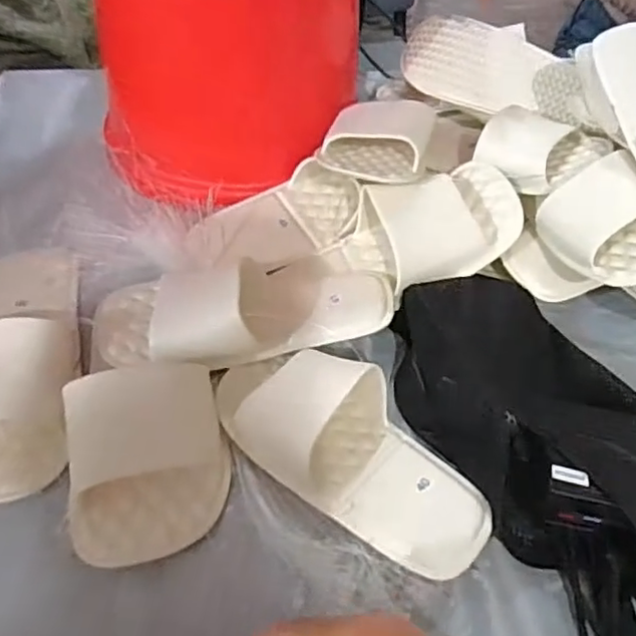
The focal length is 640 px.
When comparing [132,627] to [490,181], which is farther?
[490,181]

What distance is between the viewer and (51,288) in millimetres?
584

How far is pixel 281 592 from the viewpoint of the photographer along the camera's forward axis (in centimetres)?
41.9

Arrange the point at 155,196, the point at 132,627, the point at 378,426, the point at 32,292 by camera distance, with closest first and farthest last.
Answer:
1. the point at 132,627
2. the point at 378,426
3. the point at 32,292
4. the point at 155,196

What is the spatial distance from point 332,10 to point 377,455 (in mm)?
426

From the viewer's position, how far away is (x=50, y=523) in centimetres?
45.2

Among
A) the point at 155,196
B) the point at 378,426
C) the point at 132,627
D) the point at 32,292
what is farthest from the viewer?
the point at 155,196

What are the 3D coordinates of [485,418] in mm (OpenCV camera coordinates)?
(123, 74, 460)

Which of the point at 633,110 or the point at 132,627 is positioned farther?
the point at 633,110

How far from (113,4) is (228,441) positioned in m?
0.401

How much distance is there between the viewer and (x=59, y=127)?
0.800 metres

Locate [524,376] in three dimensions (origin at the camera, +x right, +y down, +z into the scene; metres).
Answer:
(0.160, 0.046, 0.479)

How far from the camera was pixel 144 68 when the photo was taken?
61.0cm

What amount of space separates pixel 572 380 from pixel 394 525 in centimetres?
18.7

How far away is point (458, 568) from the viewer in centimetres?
41.5

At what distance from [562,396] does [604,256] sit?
0.422ft

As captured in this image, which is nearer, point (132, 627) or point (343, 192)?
point (132, 627)

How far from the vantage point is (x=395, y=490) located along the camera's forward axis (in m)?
0.447

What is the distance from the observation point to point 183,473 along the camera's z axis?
0.465m

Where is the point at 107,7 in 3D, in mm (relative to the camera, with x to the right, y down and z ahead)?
(-188, -282, 591)

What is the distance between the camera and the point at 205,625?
412 mm

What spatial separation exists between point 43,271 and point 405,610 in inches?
16.12

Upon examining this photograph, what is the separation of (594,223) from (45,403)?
44.1 cm
